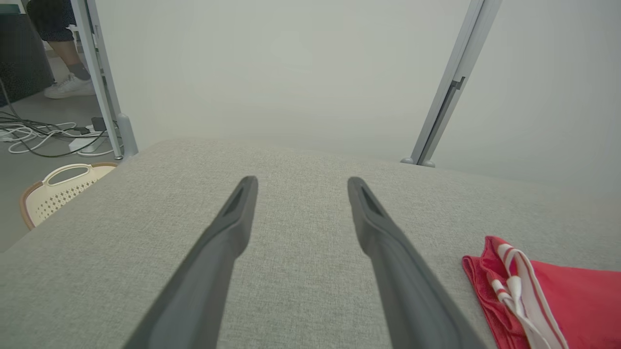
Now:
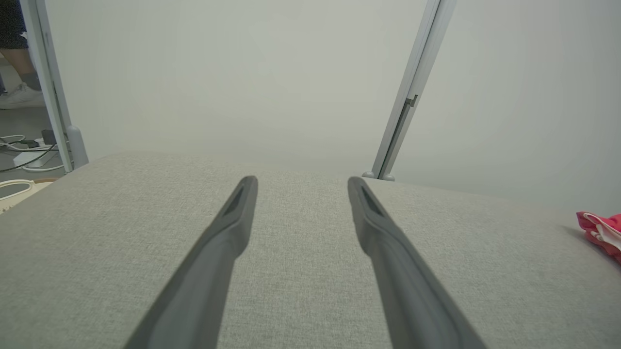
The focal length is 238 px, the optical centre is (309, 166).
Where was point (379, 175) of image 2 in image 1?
[418, 161]
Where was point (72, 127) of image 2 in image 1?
[121, 115]
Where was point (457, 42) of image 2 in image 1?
[511, 18]
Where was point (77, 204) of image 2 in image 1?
[146, 187]
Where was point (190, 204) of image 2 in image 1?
hidden
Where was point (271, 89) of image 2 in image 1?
[310, 74]
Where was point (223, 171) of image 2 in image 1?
[271, 156]
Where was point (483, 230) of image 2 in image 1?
[540, 220]
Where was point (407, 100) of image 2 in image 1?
[453, 82]
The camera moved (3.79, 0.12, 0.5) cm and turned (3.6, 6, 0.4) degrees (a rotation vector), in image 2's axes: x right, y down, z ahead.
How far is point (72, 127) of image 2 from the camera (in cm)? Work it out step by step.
Match in image 1: (121, 115)
Lens distortion: too large to triangulate
Estimated depth ≈ 75.8 cm
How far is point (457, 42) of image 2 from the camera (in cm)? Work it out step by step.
Match in image 1: (511, 18)
Lens distortion: too large to triangulate
Estimated depth ≈ 61.3 cm
